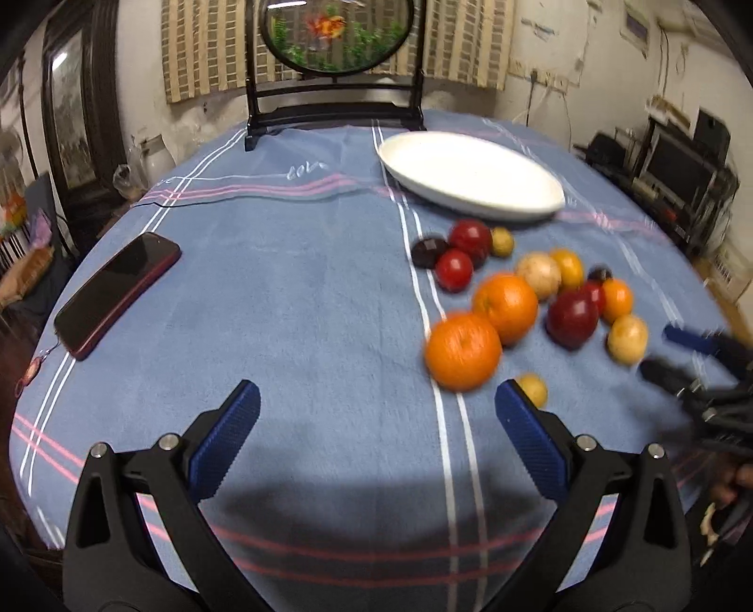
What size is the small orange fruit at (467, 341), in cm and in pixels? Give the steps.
Actual size ≈ 4.4 cm
Edges: (446, 388), (479, 316)
Size in pixels = √((479 - 446)² + (388 - 316)²) = 79 px
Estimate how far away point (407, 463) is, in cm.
12.7
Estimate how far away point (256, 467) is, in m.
0.122
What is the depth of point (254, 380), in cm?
15.9
